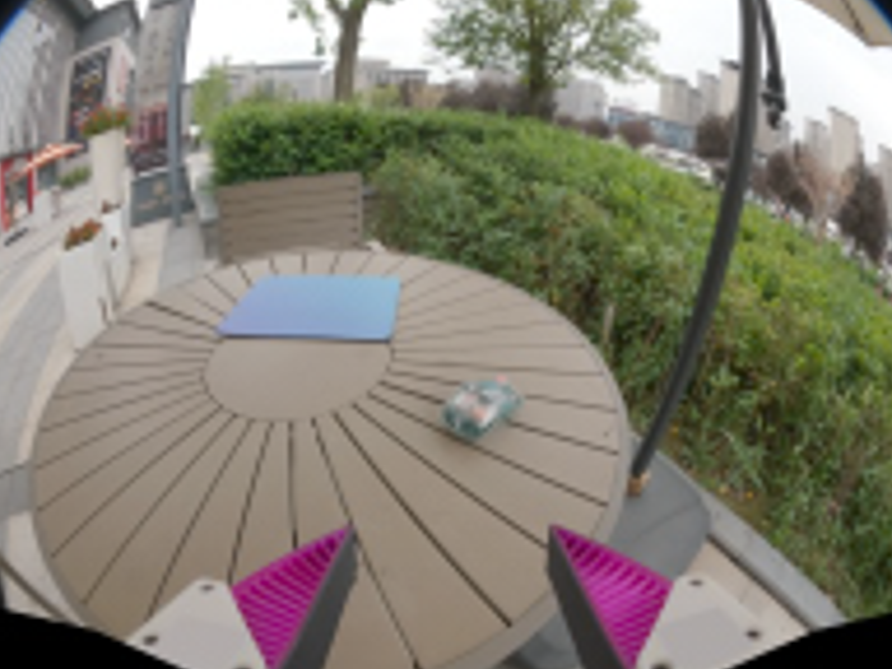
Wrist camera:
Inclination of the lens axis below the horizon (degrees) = 30
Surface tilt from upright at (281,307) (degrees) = 89
